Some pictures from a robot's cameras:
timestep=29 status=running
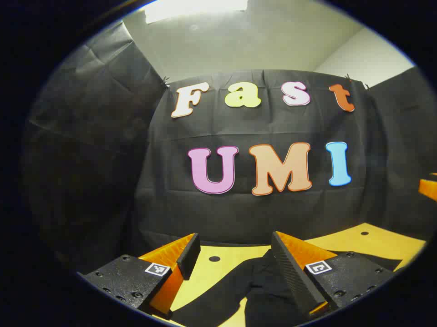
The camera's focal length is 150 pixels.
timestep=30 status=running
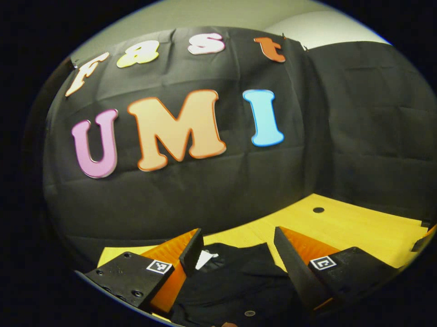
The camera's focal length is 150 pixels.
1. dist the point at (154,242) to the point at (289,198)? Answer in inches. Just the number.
26
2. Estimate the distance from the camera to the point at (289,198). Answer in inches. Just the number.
25
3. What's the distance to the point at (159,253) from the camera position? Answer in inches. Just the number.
3
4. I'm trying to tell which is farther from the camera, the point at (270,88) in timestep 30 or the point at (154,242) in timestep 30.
point at (270,88) in timestep 30
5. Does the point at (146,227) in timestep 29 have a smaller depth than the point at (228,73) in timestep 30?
No
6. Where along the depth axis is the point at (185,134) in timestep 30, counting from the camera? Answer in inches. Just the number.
20
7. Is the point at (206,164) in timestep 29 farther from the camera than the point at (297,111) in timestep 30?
Yes
